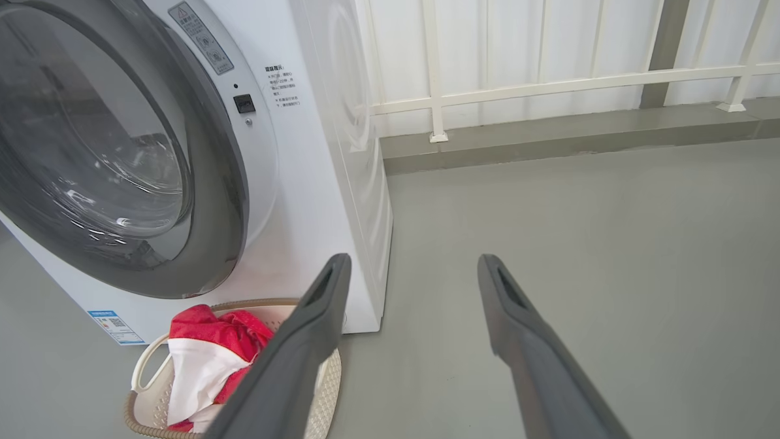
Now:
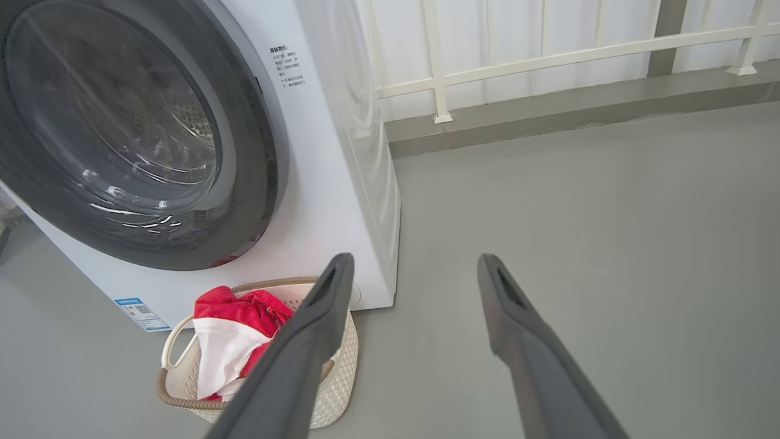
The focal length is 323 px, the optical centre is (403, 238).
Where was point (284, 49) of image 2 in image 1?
[280, 69]
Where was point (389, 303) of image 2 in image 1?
[375, 327]
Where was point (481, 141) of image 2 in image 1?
[476, 163]
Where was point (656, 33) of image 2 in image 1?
[650, 67]
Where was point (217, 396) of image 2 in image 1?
[189, 422]
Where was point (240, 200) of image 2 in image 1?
[225, 219]
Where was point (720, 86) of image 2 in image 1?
[711, 122]
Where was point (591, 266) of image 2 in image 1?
[582, 298]
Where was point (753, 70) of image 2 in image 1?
[742, 107]
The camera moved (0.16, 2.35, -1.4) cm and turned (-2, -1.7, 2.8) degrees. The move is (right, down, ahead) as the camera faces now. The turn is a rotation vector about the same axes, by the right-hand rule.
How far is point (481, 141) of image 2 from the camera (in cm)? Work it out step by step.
Same point in image 1: (476, 163)
Lens distortion: small
Without the rotation = (476, 163) rotated by (2, 1.7, -2.8) degrees = (483, 147)
Disparity in y = 147 - 141 = 6 px, too small to triangulate
Depth ~ 123.7 cm
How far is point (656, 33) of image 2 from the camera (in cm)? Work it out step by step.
Same point in image 1: (650, 67)
Lens distortion: too large to triangulate
Depth ~ 117.1 cm
